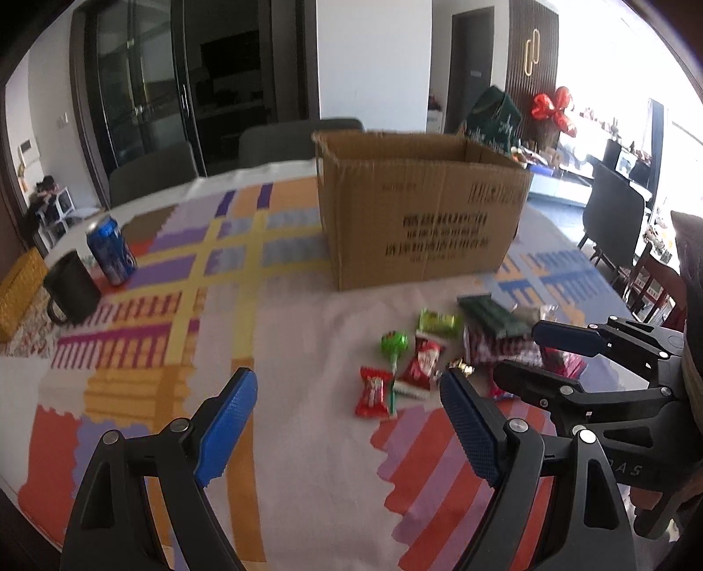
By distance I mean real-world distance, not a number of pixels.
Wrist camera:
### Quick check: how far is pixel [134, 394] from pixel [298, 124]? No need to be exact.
~738 millimeters

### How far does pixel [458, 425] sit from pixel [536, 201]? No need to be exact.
~3004 millimeters

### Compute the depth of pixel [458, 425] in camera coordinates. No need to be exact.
~91 millimeters

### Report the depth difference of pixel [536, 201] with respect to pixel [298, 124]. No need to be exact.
~1526 millimeters

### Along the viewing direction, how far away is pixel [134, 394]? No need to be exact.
~209 millimeters

